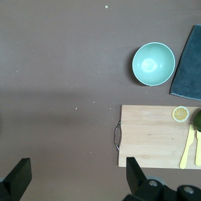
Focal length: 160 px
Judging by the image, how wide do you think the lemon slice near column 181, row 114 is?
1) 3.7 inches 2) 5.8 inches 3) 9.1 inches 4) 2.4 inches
4)
